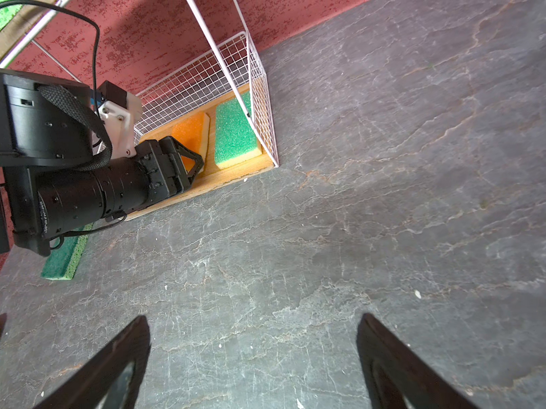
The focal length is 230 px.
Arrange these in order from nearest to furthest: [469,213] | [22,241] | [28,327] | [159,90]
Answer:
[22,241]
[469,213]
[28,327]
[159,90]

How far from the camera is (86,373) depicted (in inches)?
2.41

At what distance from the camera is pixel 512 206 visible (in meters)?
0.221

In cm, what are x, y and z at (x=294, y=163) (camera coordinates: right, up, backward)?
(2.8, 5.3, -31.8)

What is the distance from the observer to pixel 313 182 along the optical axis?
0.296 m

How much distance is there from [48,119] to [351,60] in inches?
14.88

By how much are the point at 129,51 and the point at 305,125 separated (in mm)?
430

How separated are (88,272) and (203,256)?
0.248 metres

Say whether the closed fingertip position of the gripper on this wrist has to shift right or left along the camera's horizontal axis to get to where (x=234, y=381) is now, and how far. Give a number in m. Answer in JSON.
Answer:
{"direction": "left", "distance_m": 0.029}

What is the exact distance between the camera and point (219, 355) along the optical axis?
0.250 meters

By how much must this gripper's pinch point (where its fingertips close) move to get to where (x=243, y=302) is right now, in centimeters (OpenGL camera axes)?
(-2.4, -5.7, -17.0)

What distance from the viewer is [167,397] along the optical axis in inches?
9.85

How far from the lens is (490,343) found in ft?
0.629

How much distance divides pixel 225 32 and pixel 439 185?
44.8 centimetres

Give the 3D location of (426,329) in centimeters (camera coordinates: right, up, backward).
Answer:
(12.5, -9.6, -20.6)

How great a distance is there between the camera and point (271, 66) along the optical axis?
0.423m

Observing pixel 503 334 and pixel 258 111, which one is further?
pixel 258 111

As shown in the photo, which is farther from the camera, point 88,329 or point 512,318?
point 88,329

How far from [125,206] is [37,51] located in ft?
1.738

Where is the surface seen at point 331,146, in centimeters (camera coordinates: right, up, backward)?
(7.5, 7.1, -30.8)

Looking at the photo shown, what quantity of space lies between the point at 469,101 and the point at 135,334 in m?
0.357

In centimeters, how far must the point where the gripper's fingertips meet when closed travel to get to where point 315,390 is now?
16.6

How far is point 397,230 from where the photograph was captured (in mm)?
243

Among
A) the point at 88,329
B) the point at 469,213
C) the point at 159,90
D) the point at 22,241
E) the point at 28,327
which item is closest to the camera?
the point at 22,241

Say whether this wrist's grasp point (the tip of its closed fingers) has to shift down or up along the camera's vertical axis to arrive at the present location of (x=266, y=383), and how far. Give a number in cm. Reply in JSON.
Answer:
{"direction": "down", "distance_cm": 11.4}

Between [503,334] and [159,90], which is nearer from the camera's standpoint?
[503,334]

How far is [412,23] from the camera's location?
342 mm
